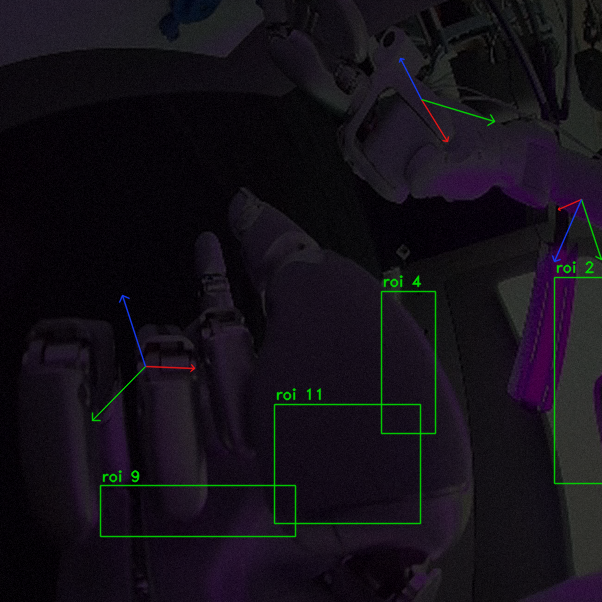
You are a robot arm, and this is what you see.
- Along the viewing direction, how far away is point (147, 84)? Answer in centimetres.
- about 26.2 centimeters
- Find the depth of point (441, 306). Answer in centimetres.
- about 237.6 centimeters
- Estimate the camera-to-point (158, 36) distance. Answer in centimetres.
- about 19.2 centimeters
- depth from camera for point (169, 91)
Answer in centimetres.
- about 32.2 centimeters
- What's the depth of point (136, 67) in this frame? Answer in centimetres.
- about 21.5 centimeters
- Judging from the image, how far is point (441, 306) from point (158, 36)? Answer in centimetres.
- about 272.8 centimeters
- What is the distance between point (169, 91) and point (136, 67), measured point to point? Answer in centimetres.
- about 11.7 centimeters
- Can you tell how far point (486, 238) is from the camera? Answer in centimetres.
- about 240.2 centimeters
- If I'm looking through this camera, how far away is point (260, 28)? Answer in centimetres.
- about 30.6 centimeters
